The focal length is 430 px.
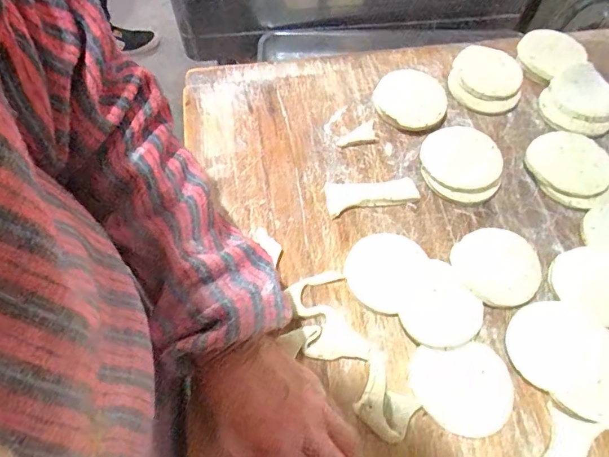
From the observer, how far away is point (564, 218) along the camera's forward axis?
0.421m

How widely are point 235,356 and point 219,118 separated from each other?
290mm

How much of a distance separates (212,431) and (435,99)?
15.24 inches

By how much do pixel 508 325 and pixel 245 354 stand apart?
0.234 metres

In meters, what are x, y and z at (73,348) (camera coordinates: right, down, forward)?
(-0.078, 0.041, 0.143)

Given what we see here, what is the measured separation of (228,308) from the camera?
0.266 m

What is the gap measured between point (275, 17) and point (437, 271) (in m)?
0.755

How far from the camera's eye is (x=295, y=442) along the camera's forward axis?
270 mm

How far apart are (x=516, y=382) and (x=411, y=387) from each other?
0.287ft

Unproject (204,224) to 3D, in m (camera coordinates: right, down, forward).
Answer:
(-0.071, -0.003, 0.303)

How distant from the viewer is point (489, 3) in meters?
0.919

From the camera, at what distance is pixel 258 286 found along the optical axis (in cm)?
28.2

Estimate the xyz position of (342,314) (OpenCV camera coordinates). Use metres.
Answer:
(0.034, 0.076, 0.377)

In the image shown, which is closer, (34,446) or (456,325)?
(34,446)

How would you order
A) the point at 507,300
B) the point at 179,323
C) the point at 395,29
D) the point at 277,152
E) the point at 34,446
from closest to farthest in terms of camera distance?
1. the point at 34,446
2. the point at 179,323
3. the point at 507,300
4. the point at 277,152
5. the point at 395,29

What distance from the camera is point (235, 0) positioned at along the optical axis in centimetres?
88.8

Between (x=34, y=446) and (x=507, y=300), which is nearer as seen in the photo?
(x=34, y=446)

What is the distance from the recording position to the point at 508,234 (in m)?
0.397

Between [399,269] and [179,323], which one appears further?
[399,269]

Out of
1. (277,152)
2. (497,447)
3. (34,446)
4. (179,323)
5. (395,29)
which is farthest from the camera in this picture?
(395,29)

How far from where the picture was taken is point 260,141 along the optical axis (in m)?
0.468

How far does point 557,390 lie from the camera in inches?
13.52

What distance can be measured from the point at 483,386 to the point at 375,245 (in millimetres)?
149
